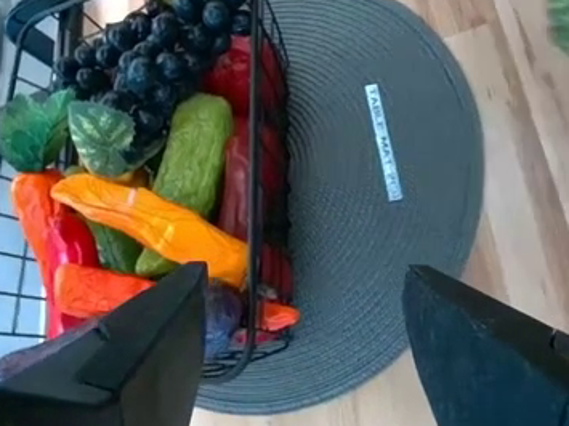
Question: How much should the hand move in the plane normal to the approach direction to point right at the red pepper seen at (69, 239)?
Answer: Left by 129 millimeters / down by 74 millimeters

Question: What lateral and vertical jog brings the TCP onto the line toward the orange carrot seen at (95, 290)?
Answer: Left by 109 millimeters / down by 95 millimeters

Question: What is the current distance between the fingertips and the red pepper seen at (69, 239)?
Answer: 239 millimeters

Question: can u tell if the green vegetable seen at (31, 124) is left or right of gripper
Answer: Left

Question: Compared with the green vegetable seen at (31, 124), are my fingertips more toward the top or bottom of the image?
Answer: Bottom

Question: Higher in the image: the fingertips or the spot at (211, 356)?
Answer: The fingertips

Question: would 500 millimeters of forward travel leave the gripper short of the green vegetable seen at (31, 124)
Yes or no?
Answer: No

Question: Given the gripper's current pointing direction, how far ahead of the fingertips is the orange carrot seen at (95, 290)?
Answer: 163 millimeters

